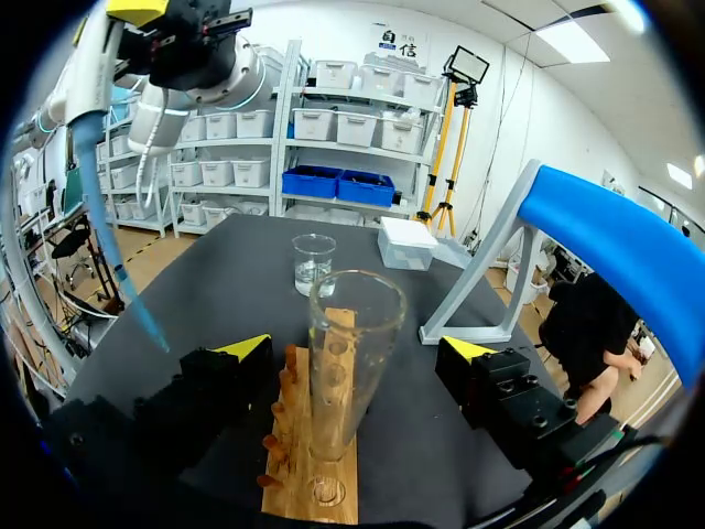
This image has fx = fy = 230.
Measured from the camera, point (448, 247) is 55.2 cm away.
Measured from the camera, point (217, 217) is 177.9 cm away.
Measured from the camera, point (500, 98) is 167.8 cm away.
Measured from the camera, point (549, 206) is 16.5 cm away.
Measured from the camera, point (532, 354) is 28.2 cm away.
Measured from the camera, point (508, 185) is 214.4 cm away.
